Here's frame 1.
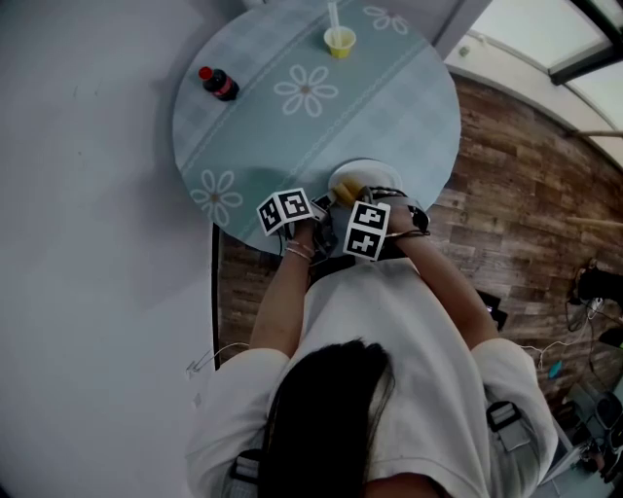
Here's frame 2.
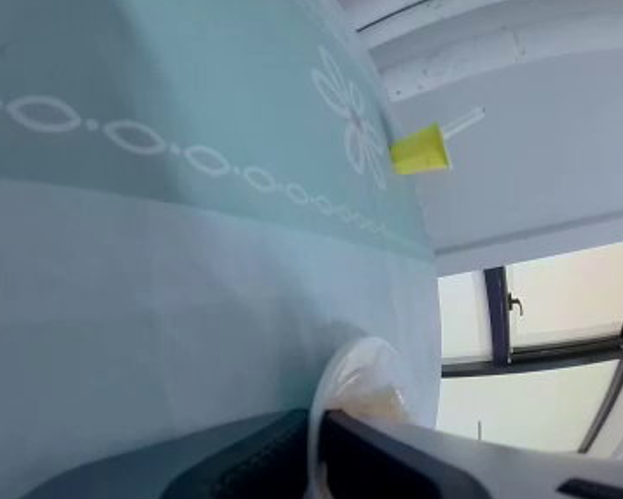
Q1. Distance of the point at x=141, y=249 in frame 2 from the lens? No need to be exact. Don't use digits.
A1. Seven centimetres.

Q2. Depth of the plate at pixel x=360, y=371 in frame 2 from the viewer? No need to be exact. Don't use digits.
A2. Thirteen centimetres.

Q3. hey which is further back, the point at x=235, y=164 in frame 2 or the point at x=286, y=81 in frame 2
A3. The point at x=286, y=81 in frame 2.

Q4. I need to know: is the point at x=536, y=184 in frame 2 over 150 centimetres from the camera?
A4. No.

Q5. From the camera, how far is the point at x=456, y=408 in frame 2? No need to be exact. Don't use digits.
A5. One hundred sixty-seven centimetres.

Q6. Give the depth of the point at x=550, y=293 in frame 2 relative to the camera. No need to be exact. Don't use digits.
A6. One hundred seven centimetres.

